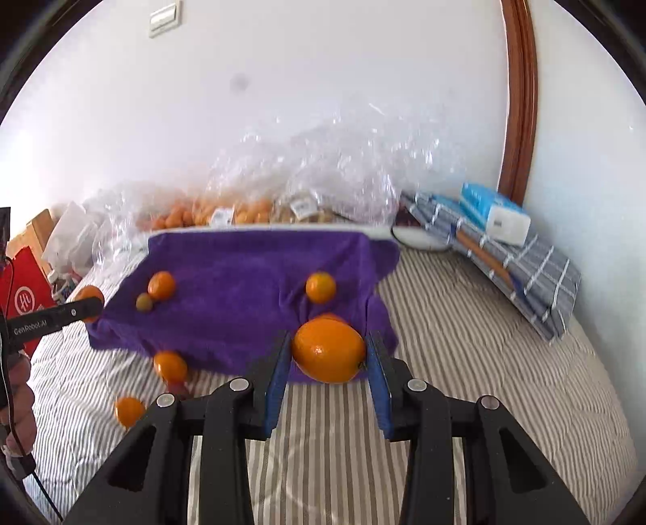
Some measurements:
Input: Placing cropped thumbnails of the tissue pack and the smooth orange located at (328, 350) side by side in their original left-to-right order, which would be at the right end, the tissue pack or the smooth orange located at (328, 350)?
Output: The tissue pack
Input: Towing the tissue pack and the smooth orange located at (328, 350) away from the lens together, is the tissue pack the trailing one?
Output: No
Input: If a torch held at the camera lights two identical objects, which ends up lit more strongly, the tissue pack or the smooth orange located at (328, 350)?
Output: The smooth orange
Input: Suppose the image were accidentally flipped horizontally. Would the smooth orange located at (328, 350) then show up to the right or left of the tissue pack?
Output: Right
